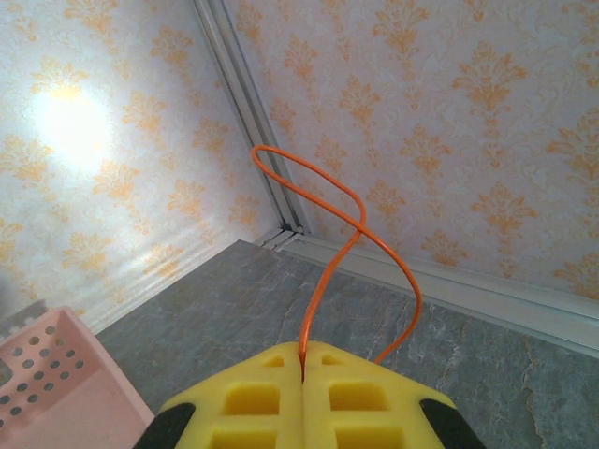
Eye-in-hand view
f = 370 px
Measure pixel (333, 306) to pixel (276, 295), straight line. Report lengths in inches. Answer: 3.0 inches.
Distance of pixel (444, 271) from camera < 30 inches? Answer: Yes.
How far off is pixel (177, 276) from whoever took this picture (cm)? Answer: 52.0 centimeters.
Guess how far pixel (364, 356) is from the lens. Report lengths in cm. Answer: 28.7 centimeters.
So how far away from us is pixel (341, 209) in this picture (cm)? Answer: 52.6 centimeters.
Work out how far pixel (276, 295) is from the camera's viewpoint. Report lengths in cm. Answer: 40.4 centimeters.
